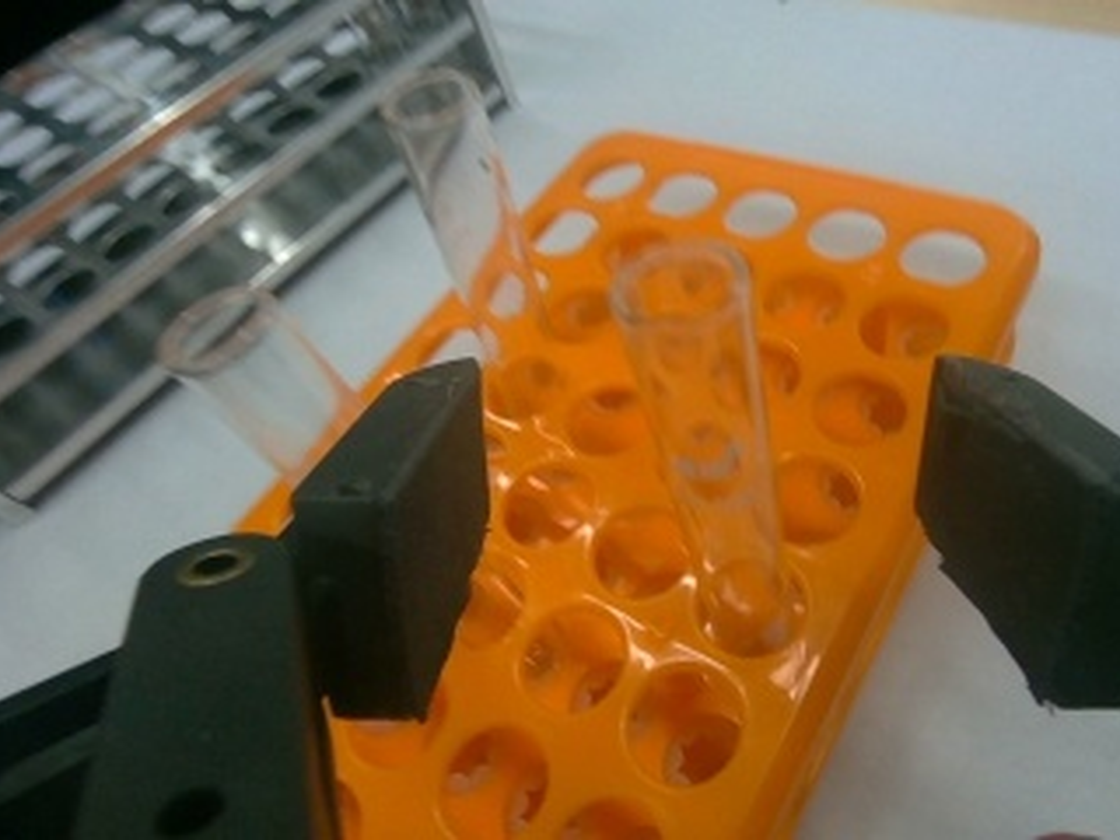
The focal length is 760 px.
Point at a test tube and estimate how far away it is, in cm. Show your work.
Pixel: (236, 351)
Endpoints: (224, 413), (300, 332)
Size in the image = sqrt((300 - 224)**2 + (413 - 332)**2) = 111 px
Real size ~ 1.4 cm
Depth = focal length * real size / size in the image = 760 * 1.4 / 111 = 9.6 cm
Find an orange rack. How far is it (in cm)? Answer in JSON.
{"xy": [607, 729], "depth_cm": 12.2}
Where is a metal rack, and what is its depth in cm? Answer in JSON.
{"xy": [162, 162], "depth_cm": 25.1}
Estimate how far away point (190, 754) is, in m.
0.05
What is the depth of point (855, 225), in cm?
18.9
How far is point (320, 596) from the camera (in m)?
0.07
